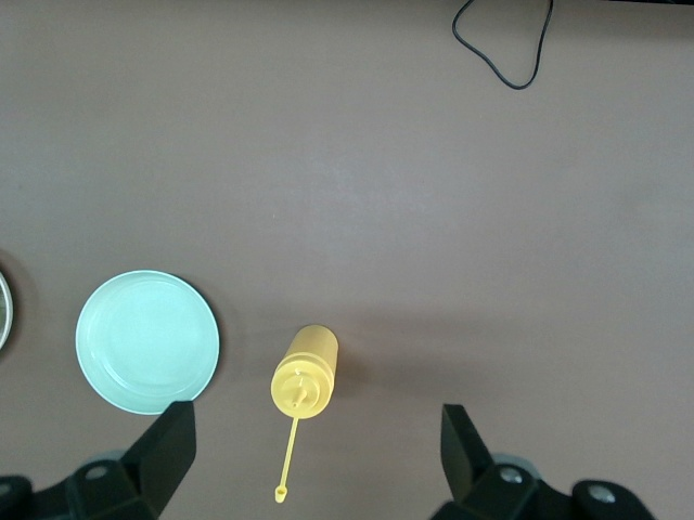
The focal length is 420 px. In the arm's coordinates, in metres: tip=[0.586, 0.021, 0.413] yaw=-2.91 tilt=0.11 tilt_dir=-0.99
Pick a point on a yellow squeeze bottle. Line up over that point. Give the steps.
Yellow squeeze bottle: pixel (301, 385)
Spot straight below the gripper: (350, 300)
Error right in the image ≈ -0.043 m
Error up in the image ≈ -0.064 m
Image right, in the arm's axes = (cos(yaw), sin(yaw)) = (cos(-2.91), sin(-2.91)) = (-0.973, -0.230)
Image up, in the arm's axes = (-sin(yaw), cos(yaw)) = (0.230, -0.973)
Move = error right · image right + error up · image up = -0.043 · (-0.973, -0.230) + (-0.064) · (0.230, -0.973) = (0.027, 0.072) m
New position = tip + move = (0.586, 0.021) + (0.027, 0.072) = (0.613, 0.093) m
Length of the move = √(0.027² + 0.072²) = 0.077 m
Lined up before moving (within 0.02 m)? 0.077 ≥ 0.02, so no
